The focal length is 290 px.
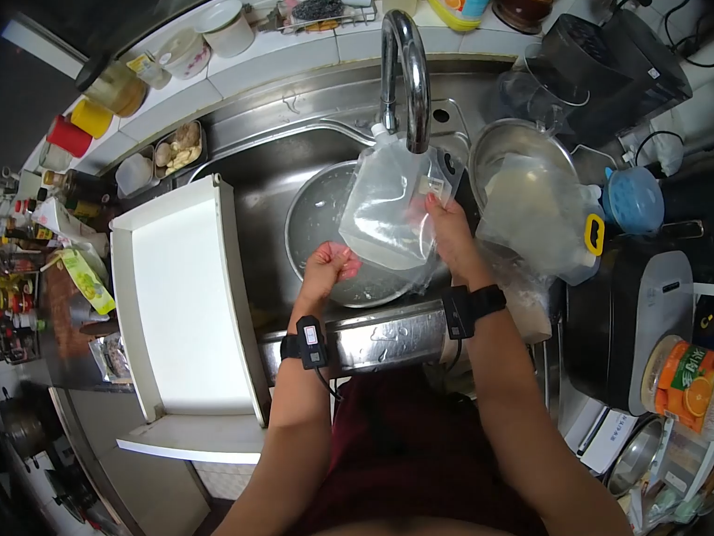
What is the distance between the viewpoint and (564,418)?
1.499ft

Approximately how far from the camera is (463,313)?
347 mm

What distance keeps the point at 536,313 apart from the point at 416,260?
25.9 centimetres

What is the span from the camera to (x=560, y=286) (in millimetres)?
466

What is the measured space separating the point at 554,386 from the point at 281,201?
0.802 meters

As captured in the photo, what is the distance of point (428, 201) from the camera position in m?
0.439

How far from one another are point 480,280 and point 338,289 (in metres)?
0.297

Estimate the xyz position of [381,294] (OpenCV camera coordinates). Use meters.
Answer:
(0.049, 0.053, 0.587)

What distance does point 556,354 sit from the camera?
1.589ft

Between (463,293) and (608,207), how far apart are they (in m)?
0.435

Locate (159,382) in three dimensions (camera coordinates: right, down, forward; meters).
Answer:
(-0.463, 0.258, 0.514)

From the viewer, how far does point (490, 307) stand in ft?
1.175

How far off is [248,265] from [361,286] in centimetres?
32.4

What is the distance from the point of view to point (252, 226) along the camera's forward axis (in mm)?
720

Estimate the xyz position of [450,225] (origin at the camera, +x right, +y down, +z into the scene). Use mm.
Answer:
(137, -64, 407)

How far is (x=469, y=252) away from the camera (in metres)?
0.401

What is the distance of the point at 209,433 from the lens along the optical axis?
16.90 inches

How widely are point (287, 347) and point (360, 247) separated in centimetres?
20.9
